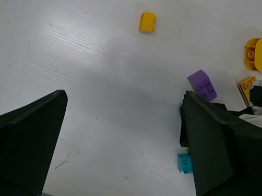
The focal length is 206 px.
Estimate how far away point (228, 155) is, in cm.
7.3
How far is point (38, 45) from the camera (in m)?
0.358
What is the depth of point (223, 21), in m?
0.385
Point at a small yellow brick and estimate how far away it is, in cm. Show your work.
Pixel: (147, 22)
Edges: (146, 32), (149, 12)
Apparent span = sqrt((149 - 146)^2 + (32 - 12)^2) = 20 px
Physical span ≈ 3.5 cm
Distance = focal length * physical span / apparent span = 206 * 3.5 / 20 = 36.0 cm
